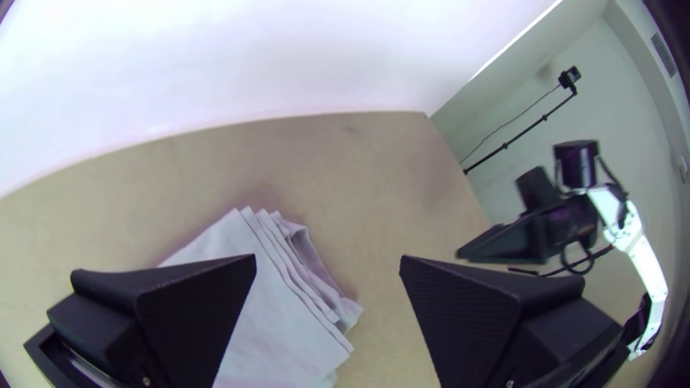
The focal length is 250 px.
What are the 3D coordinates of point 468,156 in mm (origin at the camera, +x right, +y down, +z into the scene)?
(872, -256, 1375)

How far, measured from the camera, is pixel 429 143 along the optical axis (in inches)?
21.86

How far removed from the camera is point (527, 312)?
3.7 centimetres

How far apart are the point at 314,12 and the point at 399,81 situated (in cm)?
30.0

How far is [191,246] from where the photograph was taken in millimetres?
218

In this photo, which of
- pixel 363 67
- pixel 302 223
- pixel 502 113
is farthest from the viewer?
pixel 502 113

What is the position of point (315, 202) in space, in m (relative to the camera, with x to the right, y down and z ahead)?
(-0.018, 0.007, 0.330)

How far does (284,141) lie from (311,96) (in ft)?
0.334

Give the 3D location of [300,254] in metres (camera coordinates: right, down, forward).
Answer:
(-0.033, 0.067, 0.281)

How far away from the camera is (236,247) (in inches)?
9.27

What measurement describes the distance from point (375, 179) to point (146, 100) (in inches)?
13.94

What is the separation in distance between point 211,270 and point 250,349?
0.630 feet

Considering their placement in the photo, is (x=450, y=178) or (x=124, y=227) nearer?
(x=124, y=227)

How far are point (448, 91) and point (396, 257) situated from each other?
0.610 m

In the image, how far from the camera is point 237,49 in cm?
23.4

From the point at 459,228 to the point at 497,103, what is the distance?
1216mm

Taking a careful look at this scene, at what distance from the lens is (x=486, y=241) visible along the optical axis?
23.4cm

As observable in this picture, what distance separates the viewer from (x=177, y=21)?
0.157m

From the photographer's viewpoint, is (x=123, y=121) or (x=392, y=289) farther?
(x=392, y=289)

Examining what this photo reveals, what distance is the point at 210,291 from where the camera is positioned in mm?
67

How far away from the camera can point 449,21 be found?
344 mm

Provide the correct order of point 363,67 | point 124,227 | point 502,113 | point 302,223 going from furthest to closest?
point 502,113
point 363,67
point 302,223
point 124,227

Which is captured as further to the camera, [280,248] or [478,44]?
[478,44]
